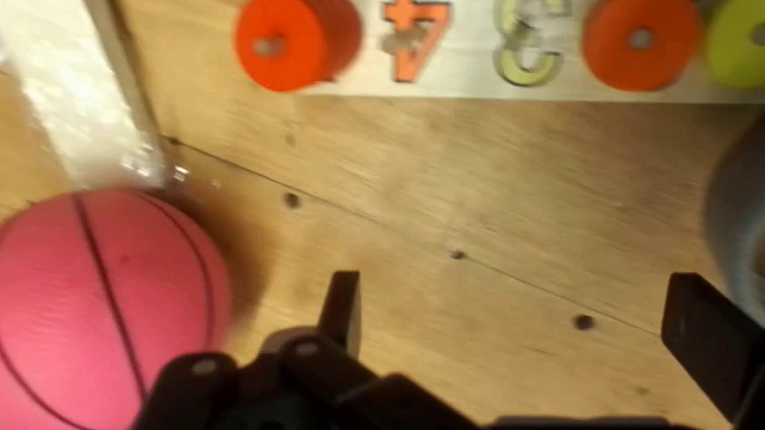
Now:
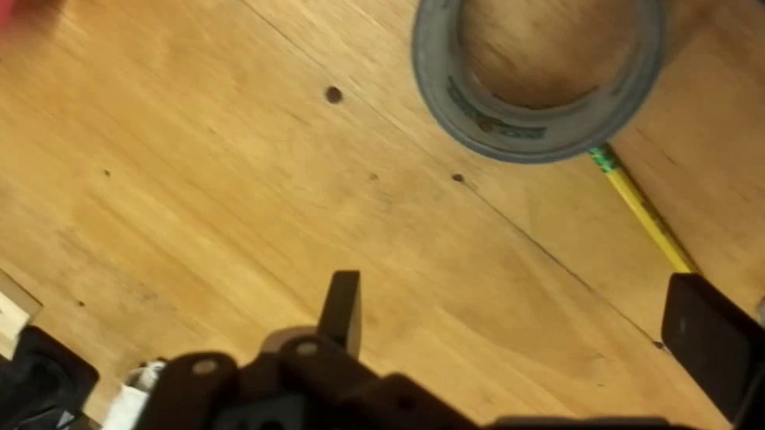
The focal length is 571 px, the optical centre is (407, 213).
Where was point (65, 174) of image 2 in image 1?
out of view
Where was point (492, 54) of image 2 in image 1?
out of view
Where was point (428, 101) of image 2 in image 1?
hidden
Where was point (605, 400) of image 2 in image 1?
out of view
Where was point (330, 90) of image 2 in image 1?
[579, 319]
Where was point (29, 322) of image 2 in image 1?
out of view
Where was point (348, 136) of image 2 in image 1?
[606, 358]
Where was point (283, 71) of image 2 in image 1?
[523, 312]
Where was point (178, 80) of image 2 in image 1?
[405, 344]
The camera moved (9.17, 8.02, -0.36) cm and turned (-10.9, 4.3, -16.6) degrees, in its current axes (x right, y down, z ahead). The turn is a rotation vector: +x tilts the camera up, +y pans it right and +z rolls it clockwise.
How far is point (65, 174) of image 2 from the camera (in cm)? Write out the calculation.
In image 1: out of view, so can't triangulate
Depth ≈ 38.6 cm
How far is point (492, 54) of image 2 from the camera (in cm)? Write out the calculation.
In image 1: out of view, so can't triangulate
Depth ≈ 25.9 cm
